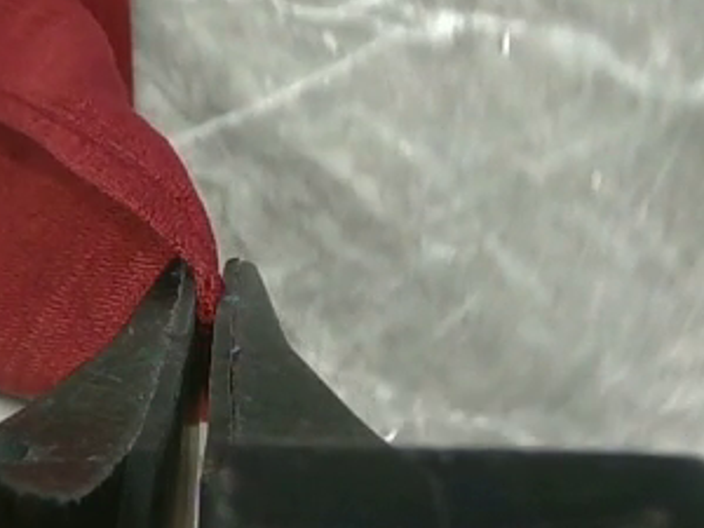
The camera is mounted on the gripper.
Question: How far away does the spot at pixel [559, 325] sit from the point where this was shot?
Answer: 43.9 centimeters.

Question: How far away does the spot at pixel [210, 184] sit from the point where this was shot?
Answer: 39.1 centimeters.

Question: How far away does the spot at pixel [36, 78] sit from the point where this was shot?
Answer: 29.3 centimeters.

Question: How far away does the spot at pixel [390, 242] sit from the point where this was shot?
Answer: 41.4 centimeters.

